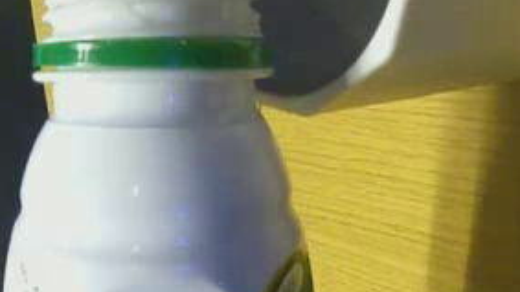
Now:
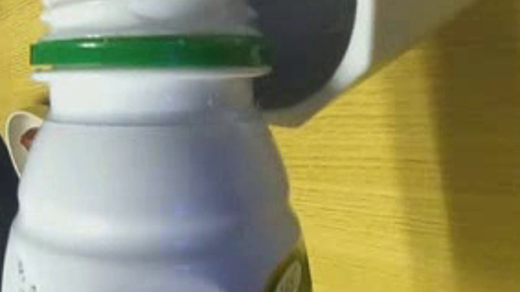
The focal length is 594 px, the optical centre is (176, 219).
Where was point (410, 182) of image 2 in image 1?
[423, 256]
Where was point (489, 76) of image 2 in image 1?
out of view
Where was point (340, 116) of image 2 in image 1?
[376, 172]
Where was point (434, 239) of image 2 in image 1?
out of view
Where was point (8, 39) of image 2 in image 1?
hidden
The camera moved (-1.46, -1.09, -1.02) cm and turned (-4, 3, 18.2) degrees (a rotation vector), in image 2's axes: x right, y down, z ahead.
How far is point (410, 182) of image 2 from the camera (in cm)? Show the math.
Same point in image 1: (423, 256)
Lens distortion: too large to triangulate
Depth: about 24.6 cm
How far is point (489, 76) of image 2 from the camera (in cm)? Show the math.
Same point in image 1: out of view, so can't triangulate
Depth: about 18.6 cm
